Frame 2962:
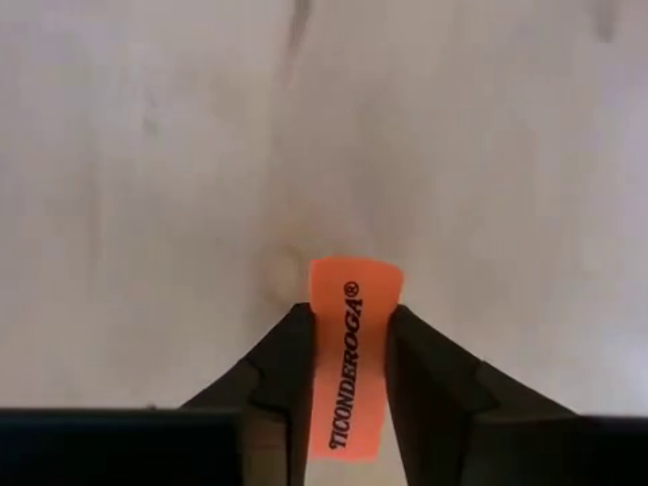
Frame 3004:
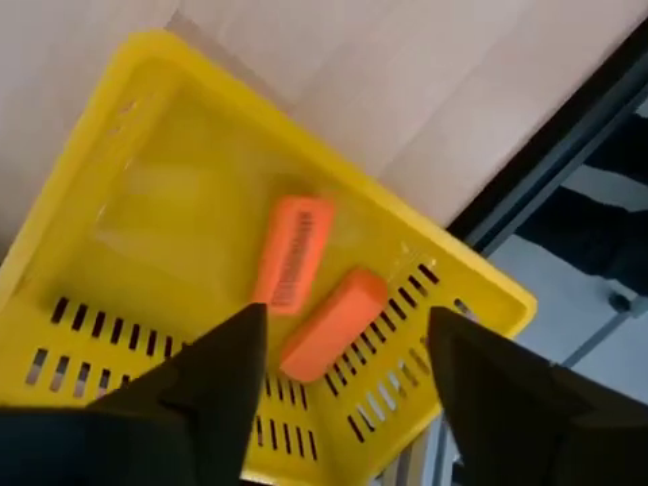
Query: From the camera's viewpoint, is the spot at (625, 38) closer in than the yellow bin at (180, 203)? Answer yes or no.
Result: no
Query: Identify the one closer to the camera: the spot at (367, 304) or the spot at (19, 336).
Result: the spot at (19, 336)
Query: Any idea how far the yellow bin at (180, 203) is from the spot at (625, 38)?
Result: roughly 0.196 metres
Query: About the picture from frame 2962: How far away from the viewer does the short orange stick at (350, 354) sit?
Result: roughly 0.099 metres
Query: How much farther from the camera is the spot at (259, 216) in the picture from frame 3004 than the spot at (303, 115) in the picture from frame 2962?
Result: 0.050 metres
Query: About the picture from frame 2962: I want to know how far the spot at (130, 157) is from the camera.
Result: roughly 0.121 metres
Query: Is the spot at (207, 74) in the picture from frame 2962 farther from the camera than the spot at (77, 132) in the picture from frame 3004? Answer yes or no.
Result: yes
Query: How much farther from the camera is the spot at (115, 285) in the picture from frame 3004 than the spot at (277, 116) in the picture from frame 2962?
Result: 0.046 metres
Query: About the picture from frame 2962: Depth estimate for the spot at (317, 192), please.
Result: roughly 0.131 metres
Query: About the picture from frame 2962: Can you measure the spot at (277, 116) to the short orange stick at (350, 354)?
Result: roughly 0.068 metres
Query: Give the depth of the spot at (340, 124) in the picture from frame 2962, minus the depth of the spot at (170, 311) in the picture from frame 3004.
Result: -0.056 metres
